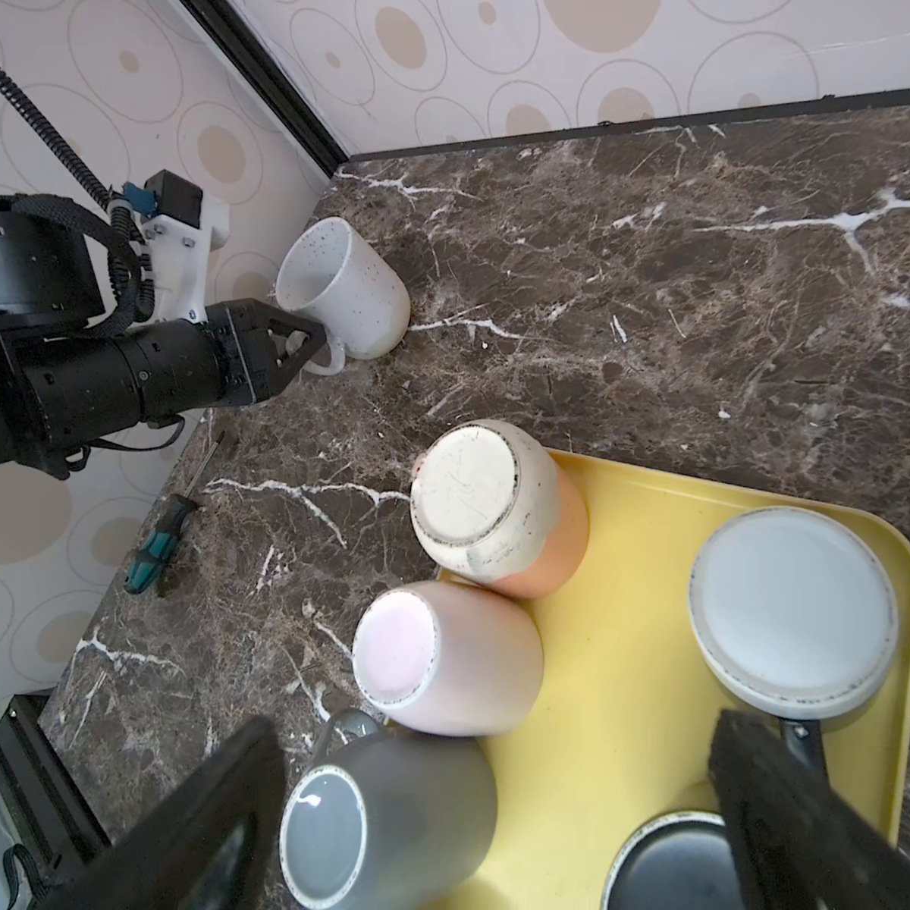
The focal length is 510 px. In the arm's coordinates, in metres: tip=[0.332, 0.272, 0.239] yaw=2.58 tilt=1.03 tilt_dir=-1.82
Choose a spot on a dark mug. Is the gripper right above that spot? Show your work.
Dark mug: pixel (683, 873)
Spot straight below the gripper: (684, 735)
Offset right in the picture ≈ 0.007 m
Offset up in the picture ≈ -0.039 m
Picture right, in the arm's axes = (cos(yaw), sin(yaw)) = (cos(2.58), sin(2.58)) = (-0.846, 0.533)
Picture up, in the arm's axes = (-sin(yaw), cos(yaw)) = (-0.533, -0.846)
Move = offset right × picture right + offset up × picture up = 0.007 × (-0.846, 0.533) + (-0.039) × (-0.533, -0.846) = (0.015, 0.037) m
Goal = tip + move = (0.332, 0.272) + (0.015, 0.037) = (0.347, 0.309) m
Length of the move = √(0.015² + 0.037²) = 0.040 m
Lined up (within 0.02 m)? 0.040 ≥ 0.02, so no
